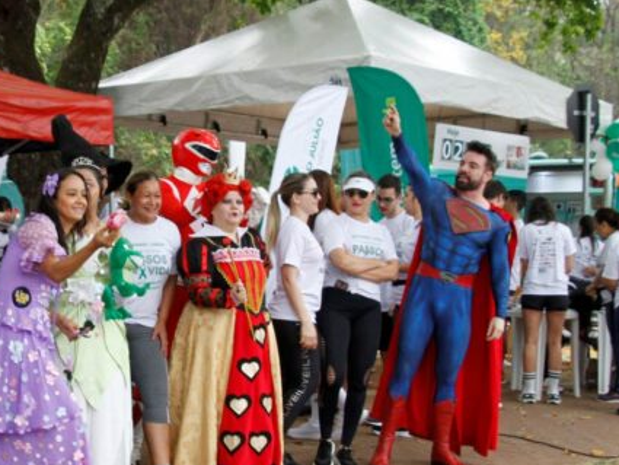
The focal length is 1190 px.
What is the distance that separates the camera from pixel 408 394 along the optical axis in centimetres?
819

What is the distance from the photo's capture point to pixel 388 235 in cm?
830

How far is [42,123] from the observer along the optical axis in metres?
8.46

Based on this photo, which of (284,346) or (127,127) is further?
(127,127)

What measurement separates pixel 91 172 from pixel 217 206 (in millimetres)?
1120

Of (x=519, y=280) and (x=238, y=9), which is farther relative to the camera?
(x=238, y=9)

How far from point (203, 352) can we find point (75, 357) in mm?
943

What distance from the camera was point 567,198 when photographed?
73.8ft

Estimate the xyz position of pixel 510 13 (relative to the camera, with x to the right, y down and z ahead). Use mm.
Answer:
(6955, -7619, 42871)

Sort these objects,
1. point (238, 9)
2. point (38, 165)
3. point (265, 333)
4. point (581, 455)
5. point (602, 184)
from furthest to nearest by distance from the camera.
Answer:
point (238, 9), point (602, 184), point (38, 165), point (581, 455), point (265, 333)

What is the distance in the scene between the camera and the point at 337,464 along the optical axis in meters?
8.20

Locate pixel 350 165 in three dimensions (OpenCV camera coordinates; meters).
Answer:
(0.46, -0.77, 13.87)

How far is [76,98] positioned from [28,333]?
11.4 feet

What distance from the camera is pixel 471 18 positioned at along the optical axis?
1241 inches

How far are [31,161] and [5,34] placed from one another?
48.0 inches

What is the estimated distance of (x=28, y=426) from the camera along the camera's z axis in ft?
18.5

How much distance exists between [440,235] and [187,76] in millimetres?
4934

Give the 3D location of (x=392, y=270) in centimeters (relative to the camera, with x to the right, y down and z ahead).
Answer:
(55, 26, 810)

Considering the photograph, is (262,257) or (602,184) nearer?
(262,257)

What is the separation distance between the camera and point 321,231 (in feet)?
26.9

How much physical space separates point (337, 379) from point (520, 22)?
1482 inches

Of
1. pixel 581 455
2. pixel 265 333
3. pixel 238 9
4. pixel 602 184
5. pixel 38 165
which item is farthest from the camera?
pixel 238 9

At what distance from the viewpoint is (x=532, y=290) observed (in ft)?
38.3
